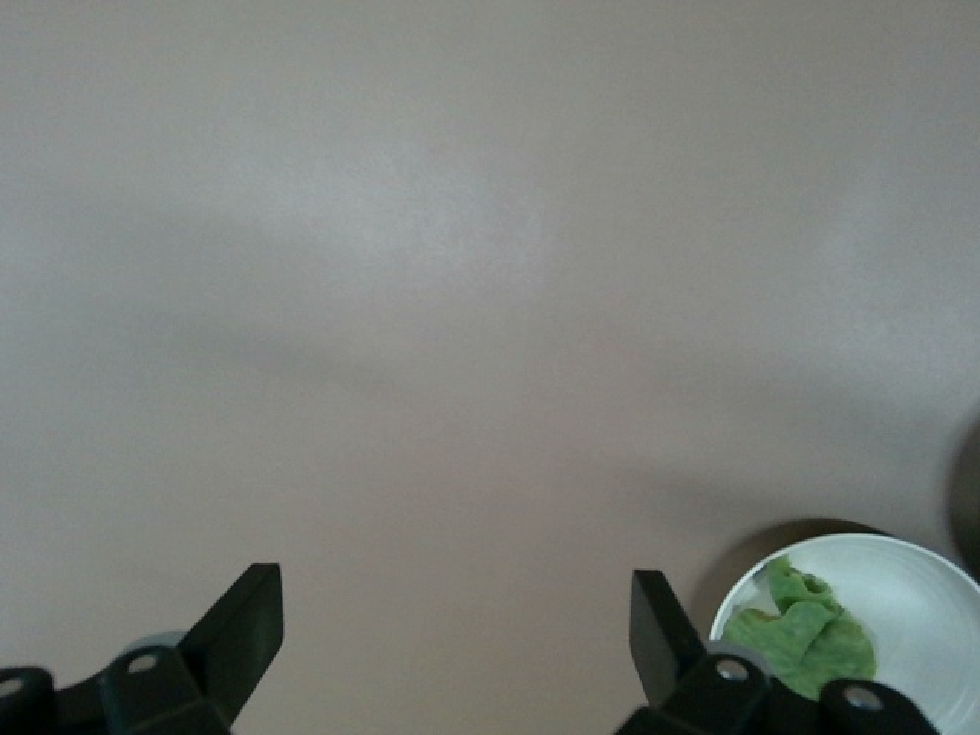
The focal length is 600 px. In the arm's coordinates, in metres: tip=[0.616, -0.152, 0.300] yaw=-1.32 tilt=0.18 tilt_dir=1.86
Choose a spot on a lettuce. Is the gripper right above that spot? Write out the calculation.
Lettuce: pixel (797, 631)
Going straight down, the gripper lands at: (550, 417)
Gap right in the image ≈ 0.176 m
Gap up in the image ≈ -0.149 m
Image right, in the arm's axes = (cos(yaw), sin(yaw)) = (cos(-1.32), sin(-1.32)) = (0.248, -0.969)
Image up, in the arm's axes = (-sin(yaw), cos(yaw)) = (0.969, 0.248)
Move = gap right * image right + gap up * image up = 0.176 * (0.248, -0.969) + (-0.149) * (0.969, 0.248) = (-0.101, -0.207) m
Target = tip + move = (0.616, -0.152) + (-0.101, -0.207) = (0.515, -0.359) m
Distance to move = sqrt((-0.101)^2 + (-0.207)^2) = 0.230 m
Lined up (within 0.02 m)? 0.230 >= 0.02, so no
